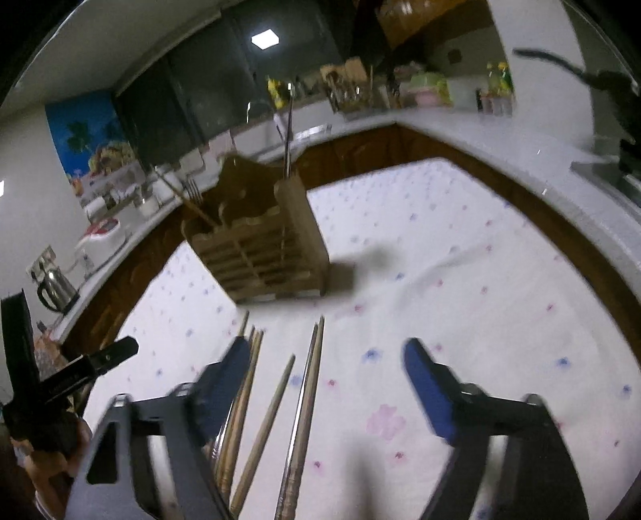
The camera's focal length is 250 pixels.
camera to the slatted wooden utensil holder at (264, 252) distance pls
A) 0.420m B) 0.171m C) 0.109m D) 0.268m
D
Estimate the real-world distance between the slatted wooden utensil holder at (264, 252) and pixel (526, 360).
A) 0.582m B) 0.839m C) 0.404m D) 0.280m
D
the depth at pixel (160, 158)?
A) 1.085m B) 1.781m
B
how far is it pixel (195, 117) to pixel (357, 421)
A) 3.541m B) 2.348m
B
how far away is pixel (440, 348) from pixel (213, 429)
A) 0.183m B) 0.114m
A
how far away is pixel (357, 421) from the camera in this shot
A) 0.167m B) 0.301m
A
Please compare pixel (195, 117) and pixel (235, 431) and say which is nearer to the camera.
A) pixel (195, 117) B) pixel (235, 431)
B
